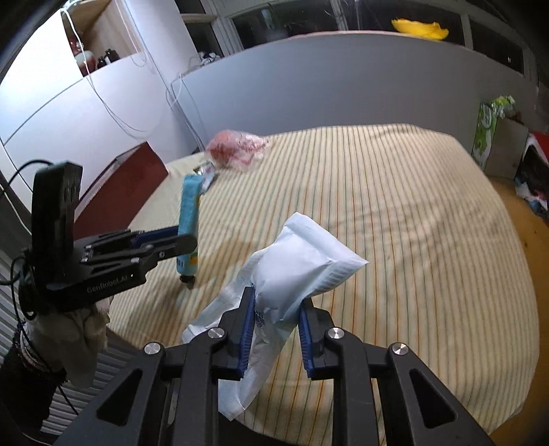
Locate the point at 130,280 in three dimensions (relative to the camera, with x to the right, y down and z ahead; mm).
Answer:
(-99, 30, 121)

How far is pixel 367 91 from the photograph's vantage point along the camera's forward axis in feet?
1.659

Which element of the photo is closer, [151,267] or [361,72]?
[151,267]

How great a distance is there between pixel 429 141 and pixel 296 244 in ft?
1.101

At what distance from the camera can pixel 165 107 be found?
624 millimetres

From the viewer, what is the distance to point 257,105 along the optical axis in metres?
0.642

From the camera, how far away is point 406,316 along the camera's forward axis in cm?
13.7

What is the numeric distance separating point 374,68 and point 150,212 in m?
0.714

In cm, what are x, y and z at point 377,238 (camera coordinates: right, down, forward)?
(10.1, 0.2, 18.8)

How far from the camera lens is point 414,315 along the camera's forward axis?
0.134 metres

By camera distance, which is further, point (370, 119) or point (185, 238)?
point (370, 119)

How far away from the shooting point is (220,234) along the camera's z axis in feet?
0.836

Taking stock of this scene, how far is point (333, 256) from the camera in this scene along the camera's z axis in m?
0.097

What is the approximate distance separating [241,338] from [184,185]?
160 mm

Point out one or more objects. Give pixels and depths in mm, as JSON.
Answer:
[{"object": "striped bedspread", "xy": [395, 206], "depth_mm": 203}, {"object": "white padded pouch", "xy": [302, 271], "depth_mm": 98}]

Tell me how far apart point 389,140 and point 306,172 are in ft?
0.523

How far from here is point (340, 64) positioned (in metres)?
0.458

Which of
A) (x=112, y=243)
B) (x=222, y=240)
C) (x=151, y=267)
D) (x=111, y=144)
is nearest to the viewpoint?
(x=151, y=267)
